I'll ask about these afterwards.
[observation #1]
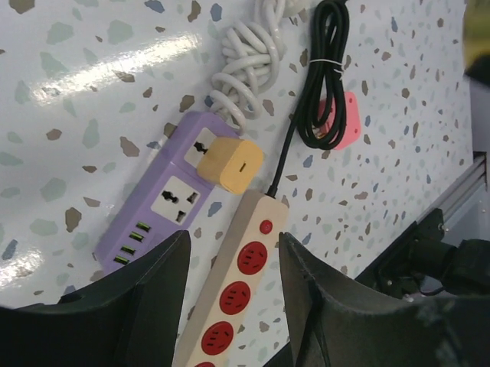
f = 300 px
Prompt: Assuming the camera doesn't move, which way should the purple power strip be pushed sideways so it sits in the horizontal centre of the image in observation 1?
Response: right

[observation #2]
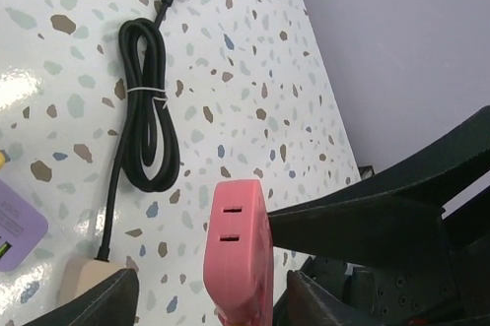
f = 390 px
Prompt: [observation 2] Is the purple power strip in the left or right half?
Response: left

